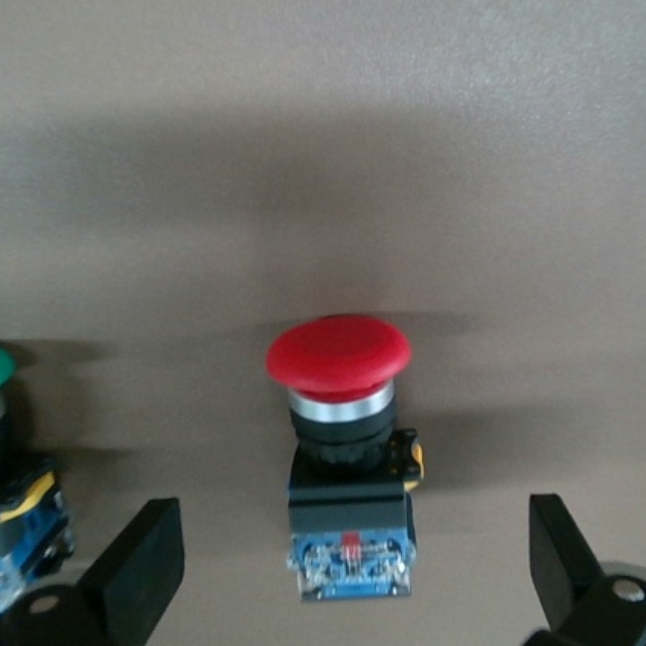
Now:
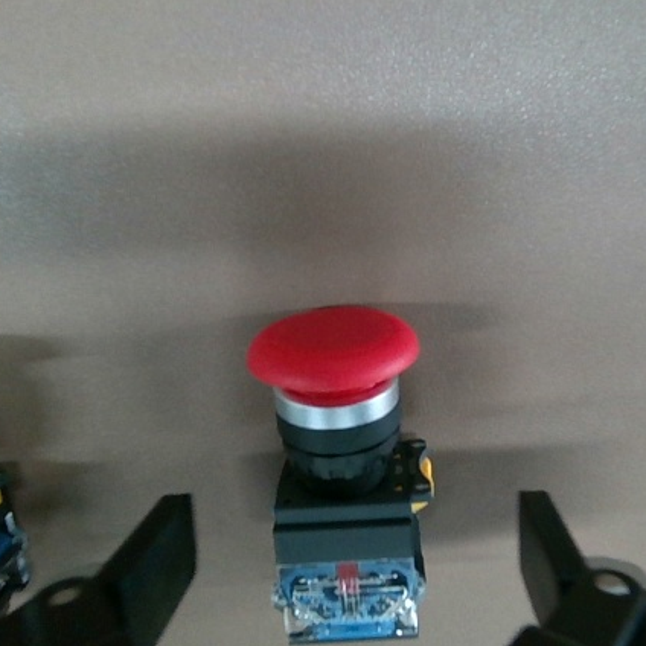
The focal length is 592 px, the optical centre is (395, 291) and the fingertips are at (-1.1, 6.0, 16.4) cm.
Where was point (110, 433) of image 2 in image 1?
[144, 423]
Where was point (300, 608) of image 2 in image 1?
[311, 571]
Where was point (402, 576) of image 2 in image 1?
[397, 544]
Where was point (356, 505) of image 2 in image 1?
[357, 484]
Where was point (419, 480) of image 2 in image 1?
[411, 464]
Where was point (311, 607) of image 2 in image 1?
[320, 570]
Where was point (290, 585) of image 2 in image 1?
[302, 552]
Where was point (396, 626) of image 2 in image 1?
[392, 586]
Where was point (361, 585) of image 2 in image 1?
[362, 551]
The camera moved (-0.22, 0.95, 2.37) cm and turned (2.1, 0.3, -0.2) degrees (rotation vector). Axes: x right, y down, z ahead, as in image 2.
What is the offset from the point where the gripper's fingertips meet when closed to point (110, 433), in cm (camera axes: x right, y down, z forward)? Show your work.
In image 1: (144, 423)
Lens distortion: small
Without the rotation = (144, 423) rotated by (-2.1, -0.3, 0.2) degrees = (138, 445)
Shift in x = 138 - 110 = 28 px
Pixels from centre = 138 - 395 = -257 px
Depth = (focal length * move right - pixels from centre * move ahead) / shift = (592 * (-0.22) - (-257) * 2.37) / 28 = (-130.24 - (-609.09)) / 28 = 478.85 / 28 = 17.1 cm
Right of the camera = (x - centre x) * depth / focal length = (110 - 395) * 17.1 / 592 = -8.2 cm
Down from the camera = (y - centre y) * depth / focal length = (433 - 291) * 17.1 / 592 = 4.1 cm
From the fingertips = (right, down, depth) - fingertips = (-8.2, 4.1, 17.1) - (-1.1, 6.0, 16.4) = (-7.1, -1.9, 0.7) cm
If I closed now, would that point be between the fingertips? no
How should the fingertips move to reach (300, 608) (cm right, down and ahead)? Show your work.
In image 1: (311, 571)
Lens distortion: small, but the shift is too small to rely on once the turn is undone
Depth by eye: about 14.6 cm
Right of the camera = (x - centre x) * depth / focal length = (300 - 395) * 14.6 / 592 = -2.3 cm
Down from the camera = (y - centre y) * depth / focal length = (608 - 291) * 14.6 / 592 = 7.8 cm
From the fingertips = (right, down, depth) - fingertips = (-2.3, 7.8, 14.6) - (-1.1, 6.0, 16.4) = (-1.2, 1.8, -1.8) cm
If I closed now, would that point be between the fingertips? maybe
